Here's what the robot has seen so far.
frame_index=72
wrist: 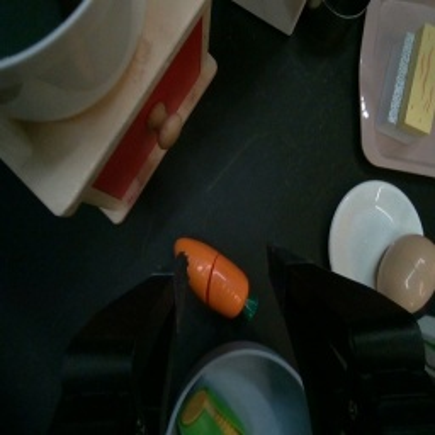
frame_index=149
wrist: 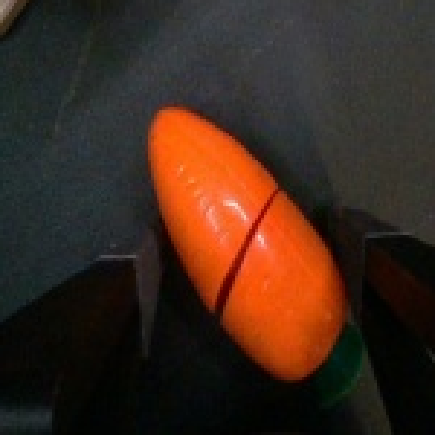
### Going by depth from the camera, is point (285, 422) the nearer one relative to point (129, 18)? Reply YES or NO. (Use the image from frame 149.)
NO

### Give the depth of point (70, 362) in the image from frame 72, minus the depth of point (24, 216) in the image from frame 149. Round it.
-8 centimeters

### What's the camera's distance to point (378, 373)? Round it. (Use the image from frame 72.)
7 centimeters

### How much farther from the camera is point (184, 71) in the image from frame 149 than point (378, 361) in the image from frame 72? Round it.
7 centimeters

